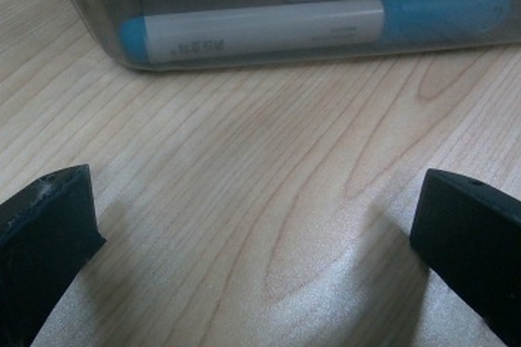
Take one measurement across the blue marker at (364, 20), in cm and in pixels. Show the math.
Actual size ~ 13.5 cm
Opposite edges: (121, 39), (507, 10)
Size in the image = sqrt((507 - 121)**2 + (39 - 10)**2) = 387 px
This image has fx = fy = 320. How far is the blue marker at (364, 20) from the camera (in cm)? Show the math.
Distance = focal length * actual size / size in the image = 320 * 13.5 / 387 = 11.2 cm
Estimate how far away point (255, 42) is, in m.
0.11
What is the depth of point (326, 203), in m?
0.10
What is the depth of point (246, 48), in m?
0.11
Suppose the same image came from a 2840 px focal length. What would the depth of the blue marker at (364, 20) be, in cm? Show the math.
Distance = focal length * actual size / size in the image = 2840 * 13.5 / 387 = 99.1 cm
